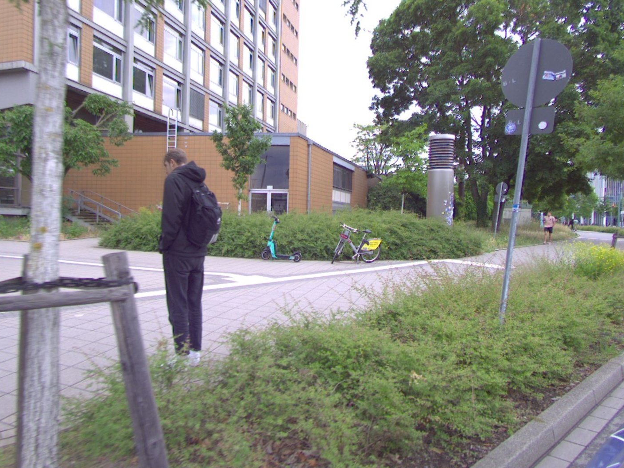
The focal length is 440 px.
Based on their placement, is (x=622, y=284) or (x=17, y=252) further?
(x=17, y=252)

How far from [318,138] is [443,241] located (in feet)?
42.7

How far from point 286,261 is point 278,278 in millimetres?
3120

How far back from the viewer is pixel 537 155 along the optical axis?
2953cm

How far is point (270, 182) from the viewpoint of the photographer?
2529cm

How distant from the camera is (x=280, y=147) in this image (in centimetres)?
2229

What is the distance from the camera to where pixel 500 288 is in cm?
578

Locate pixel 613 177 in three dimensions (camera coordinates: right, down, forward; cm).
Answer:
(674, -124, 1051)

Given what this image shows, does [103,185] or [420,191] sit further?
[103,185]

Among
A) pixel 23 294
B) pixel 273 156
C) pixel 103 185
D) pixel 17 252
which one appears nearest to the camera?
pixel 23 294

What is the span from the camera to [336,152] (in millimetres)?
27400

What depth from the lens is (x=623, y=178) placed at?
10228mm

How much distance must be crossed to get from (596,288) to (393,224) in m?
8.08

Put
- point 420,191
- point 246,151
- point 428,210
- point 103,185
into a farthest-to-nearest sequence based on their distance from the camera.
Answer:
1. point 103,185
2. point 420,191
3. point 428,210
4. point 246,151

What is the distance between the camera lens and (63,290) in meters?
6.71

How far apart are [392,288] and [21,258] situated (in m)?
9.20

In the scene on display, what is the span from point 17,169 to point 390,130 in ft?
110

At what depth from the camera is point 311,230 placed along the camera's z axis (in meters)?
13.7

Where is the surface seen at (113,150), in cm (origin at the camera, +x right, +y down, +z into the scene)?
(-1058, -427, 2245)

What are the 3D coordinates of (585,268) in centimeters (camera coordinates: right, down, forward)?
(446, 54, 768)

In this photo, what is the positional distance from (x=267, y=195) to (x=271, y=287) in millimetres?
13943

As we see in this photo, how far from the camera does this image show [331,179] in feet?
87.4

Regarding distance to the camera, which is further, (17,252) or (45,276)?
(17,252)
